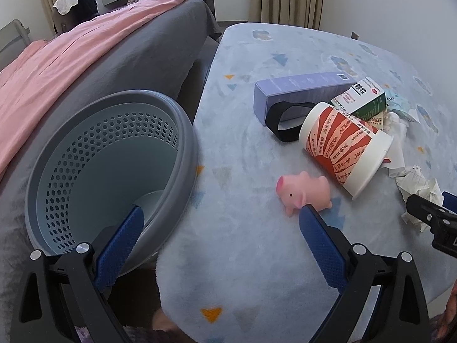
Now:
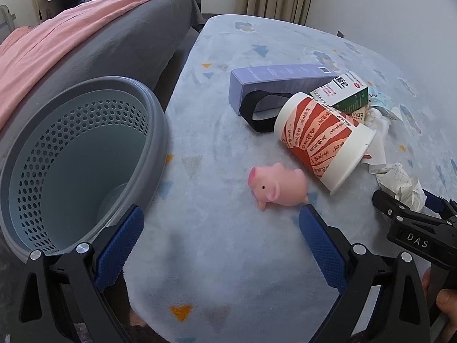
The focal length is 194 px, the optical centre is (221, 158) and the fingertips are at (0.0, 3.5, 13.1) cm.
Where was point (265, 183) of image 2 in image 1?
[292, 191]
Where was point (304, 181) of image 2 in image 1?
[328, 188]
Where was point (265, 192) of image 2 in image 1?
[293, 199]
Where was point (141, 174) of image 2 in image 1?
[175, 185]
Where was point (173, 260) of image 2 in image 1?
[206, 265]
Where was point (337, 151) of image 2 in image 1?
[358, 158]
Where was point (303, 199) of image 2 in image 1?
[327, 205]
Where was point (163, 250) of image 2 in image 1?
[196, 256]
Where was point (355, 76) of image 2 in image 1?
[372, 82]
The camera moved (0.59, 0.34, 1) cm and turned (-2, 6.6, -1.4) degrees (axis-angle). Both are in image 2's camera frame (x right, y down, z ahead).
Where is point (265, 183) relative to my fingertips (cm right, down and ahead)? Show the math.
Same point in image 1: (292, 191)
Lens distortion: small
Corrected for the turn = (292, 191) rotated by (2, -6.6, 1.4) degrees = (267, 184)
Parallax in x = 267 - 265 = 2 px, too small to triangulate
Depth ≈ 14.0 cm
Right of the camera = (x - centre x) * depth / focal length = (265 - 221) * 14.0 / 194 = 3.2 cm
Down from the camera = (y - centre y) * depth / focal length = (183 - 158) * 14.0 / 194 = 1.8 cm
Offset = (right, down, depth) - fingertips = (3.2, 1.8, 14.0) - (0.0, 3.5, 13.1) = (3.2, -1.7, 0.9) cm
Between the fingers? maybe
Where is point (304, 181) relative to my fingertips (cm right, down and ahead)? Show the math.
Same point in image 1: (328, 188)
Lens distortion: too large to triangulate
Depth ≈ 14.4 cm
Right of the camera ≈ 6.6 cm
Down from the camera ≈ 1.8 cm
Offset = (right, down, depth) - fingertips = (6.6, 1.8, 14.4) - (0.0, 3.5, 13.1) = (6.6, -1.7, 1.3) cm
Between the fingers? no
